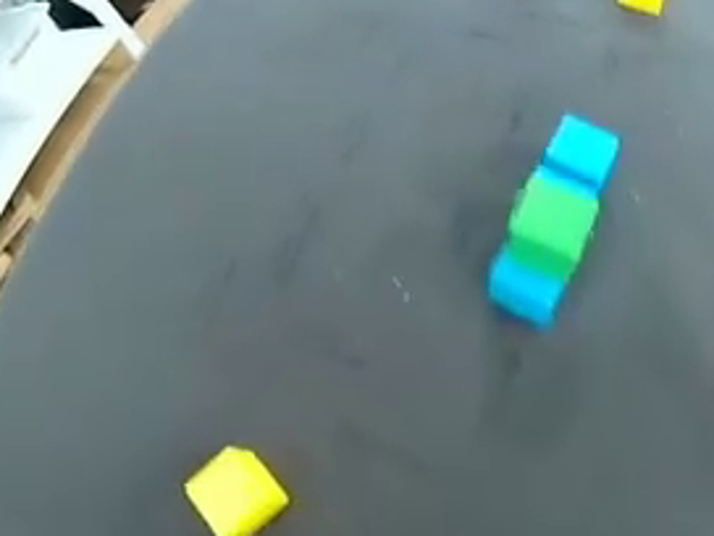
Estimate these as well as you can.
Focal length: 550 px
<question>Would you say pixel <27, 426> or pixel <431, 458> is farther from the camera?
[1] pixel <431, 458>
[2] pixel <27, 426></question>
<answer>[2]</answer>
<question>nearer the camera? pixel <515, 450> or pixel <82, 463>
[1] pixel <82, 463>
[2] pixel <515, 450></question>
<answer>[2]</answer>
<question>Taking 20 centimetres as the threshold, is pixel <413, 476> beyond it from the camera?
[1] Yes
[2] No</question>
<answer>[1]</answer>
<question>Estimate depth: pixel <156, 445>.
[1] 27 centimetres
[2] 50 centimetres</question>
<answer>[1]</answer>
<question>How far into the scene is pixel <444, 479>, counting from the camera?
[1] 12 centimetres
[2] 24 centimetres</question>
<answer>[2]</answer>
